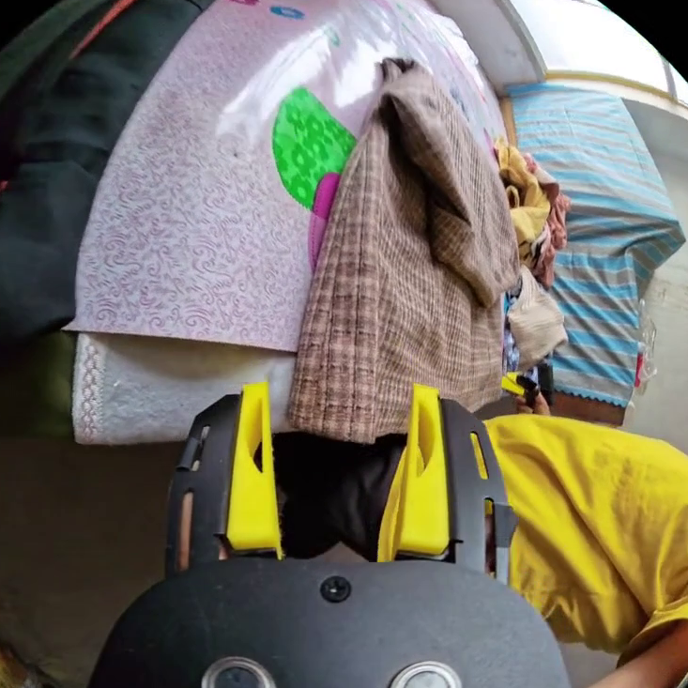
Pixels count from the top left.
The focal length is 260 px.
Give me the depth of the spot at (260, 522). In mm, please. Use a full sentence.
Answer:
Seen from the camera, the spot at (260, 522) lies at a depth of 57 millimetres.
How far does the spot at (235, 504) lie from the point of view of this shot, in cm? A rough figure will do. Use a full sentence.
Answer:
In camera coordinates, the spot at (235, 504) has a depth of 6 centimetres.
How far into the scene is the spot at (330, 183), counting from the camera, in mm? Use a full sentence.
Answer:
Along the camera's viewing axis, the spot at (330, 183) is 222 millimetres out.
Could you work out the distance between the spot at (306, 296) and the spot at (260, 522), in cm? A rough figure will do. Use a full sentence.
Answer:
The spot at (306, 296) and the spot at (260, 522) are 17 centimetres apart.
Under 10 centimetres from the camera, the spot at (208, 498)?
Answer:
Yes
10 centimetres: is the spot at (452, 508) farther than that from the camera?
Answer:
No
